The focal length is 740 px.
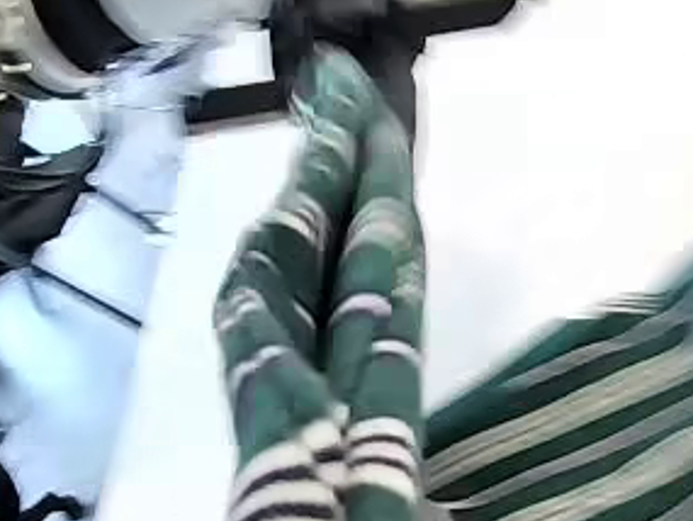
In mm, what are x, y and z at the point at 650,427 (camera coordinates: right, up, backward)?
(100, -54, -233)

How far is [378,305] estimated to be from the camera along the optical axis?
97mm

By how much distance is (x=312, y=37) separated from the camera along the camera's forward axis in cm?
27.7

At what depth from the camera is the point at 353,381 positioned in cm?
8.4

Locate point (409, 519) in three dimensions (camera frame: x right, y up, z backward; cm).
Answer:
(0.6, -2.5, -6.8)

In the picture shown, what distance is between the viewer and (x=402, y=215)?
0.381ft

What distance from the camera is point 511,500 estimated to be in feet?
0.772

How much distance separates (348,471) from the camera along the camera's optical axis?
0.071m

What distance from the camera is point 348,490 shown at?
0.069 metres

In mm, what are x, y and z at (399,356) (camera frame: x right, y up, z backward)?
(6, -11, -88)

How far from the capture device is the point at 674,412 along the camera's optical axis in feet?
0.762

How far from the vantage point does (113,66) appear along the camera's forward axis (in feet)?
1.302
